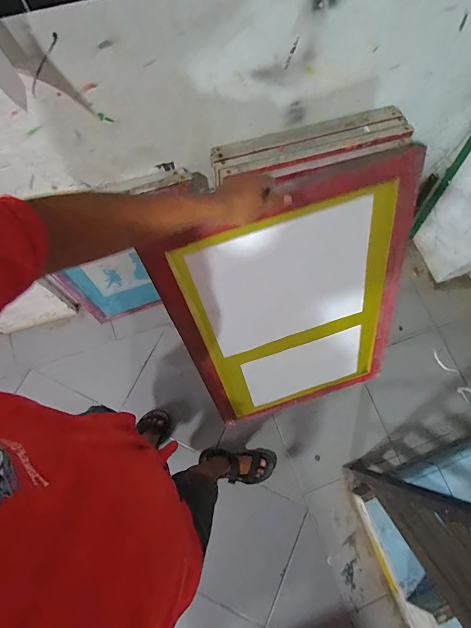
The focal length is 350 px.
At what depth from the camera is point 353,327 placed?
31.67 inches

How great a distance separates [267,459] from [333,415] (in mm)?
303

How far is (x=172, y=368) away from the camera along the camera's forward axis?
4.617 ft

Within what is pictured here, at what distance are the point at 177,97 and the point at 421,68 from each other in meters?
0.60

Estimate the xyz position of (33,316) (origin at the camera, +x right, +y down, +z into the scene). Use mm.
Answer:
(-770, 9, 1346)

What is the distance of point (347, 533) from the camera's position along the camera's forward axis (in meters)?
1.26

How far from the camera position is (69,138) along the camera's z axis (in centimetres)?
73.0

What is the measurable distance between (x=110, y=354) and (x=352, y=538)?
3.712 ft

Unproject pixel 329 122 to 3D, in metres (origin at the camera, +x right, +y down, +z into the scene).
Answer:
(0.239, -0.491, 0.904)

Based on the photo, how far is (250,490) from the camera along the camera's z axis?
1.28 m

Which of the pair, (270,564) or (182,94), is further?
(270,564)

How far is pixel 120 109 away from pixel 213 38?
22.2 centimetres

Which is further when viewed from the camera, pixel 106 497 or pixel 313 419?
pixel 313 419

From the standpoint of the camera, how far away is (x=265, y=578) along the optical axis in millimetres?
1230

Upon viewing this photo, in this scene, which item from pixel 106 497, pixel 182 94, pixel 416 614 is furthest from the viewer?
pixel 416 614

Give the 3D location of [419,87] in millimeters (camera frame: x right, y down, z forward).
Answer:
(472, -582, 908)

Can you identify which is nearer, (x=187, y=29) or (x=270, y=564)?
(x=187, y=29)

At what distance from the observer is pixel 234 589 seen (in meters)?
1.21

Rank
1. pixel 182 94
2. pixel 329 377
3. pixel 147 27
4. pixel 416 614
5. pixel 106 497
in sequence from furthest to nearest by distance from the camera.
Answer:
pixel 416 614
pixel 329 377
pixel 182 94
pixel 147 27
pixel 106 497

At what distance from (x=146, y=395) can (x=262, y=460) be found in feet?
1.66

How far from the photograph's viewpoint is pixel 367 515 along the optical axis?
1.24 m

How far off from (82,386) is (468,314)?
1.60 m

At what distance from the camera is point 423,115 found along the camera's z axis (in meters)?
1.01
